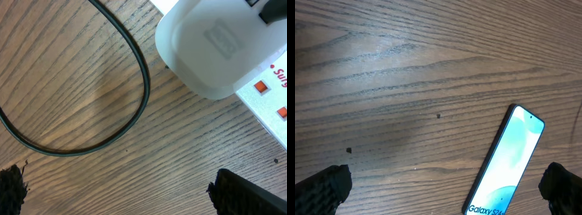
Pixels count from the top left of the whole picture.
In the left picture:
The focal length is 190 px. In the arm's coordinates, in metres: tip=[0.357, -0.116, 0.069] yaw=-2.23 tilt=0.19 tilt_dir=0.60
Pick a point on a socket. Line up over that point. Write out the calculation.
Socket: at (285, 113)
Going straight down, the gripper lands at: (138, 115)
Gap right in the picture ≈ 0.092 m
Gap up in the picture ≈ 0.020 m
Picture right, in the arm's axes = (cos(yaw), sin(yaw)) = (cos(-2.23), sin(-2.23)) = (-0.612, -0.790)
Picture up, in the arm's axes = (-sin(yaw), cos(yaw)) = (0.790, -0.612)
Move = gap right × picture right + gap up × picture up = 0.092 × (-0.612, -0.790) + 0.020 × (0.790, -0.612) = (-0.041, -0.085) m
Goal = tip + move = (0.357, -0.116) + (-0.041, -0.085) = (0.316, -0.201) m
Length of the move = √((-0.041)² + (-0.085)²) = 0.094 m
Lined up before moving (within 0.02 m)? 0.094 ≥ 0.02, so no
